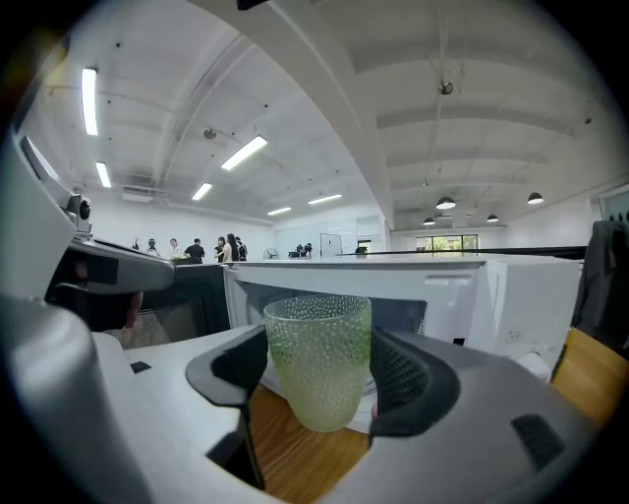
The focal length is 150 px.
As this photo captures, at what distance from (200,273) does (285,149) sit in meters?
4.46

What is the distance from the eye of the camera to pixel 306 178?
5202 mm

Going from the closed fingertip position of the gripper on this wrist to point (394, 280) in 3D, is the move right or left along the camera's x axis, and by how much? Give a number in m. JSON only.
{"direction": "right", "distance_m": 0.073}

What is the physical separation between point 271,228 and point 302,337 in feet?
27.32

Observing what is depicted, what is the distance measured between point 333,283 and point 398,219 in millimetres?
7629

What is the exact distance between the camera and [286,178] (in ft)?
16.71

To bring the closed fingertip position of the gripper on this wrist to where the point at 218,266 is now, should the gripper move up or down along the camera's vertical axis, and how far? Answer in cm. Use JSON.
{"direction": "up", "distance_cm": 3.1}

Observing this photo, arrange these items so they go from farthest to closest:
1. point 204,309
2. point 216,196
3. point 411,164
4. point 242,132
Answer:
point 216,196 > point 411,164 > point 242,132 > point 204,309

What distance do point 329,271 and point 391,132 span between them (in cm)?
439.7

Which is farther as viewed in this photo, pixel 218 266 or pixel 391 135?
pixel 391 135

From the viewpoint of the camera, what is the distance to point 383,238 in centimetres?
569.4

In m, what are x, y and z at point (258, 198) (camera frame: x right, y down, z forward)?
(-2.771, -2.637, 6.532)

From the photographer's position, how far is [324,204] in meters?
6.67

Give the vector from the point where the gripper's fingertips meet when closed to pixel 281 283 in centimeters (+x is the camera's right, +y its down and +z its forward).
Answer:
(-4.0, -1.6, 8.1)

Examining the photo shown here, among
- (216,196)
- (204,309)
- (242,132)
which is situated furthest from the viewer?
(216,196)

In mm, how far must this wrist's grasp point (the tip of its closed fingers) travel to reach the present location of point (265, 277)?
119

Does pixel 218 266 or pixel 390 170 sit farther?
pixel 390 170

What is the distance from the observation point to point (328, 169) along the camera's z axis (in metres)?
4.70

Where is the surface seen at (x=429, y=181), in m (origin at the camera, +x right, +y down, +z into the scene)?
(4.244, -2.742, 4.519)

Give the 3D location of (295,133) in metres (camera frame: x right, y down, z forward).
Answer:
(-0.533, -2.890, 2.976)

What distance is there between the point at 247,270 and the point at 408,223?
7.65m

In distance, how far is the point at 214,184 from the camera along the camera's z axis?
4.67 m

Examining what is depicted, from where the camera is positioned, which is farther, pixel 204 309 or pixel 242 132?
pixel 242 132

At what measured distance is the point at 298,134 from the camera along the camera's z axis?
9.909 feet

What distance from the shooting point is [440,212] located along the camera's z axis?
18.220 ft

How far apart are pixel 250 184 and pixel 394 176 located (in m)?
5.37

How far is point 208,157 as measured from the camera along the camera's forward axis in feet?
10.54
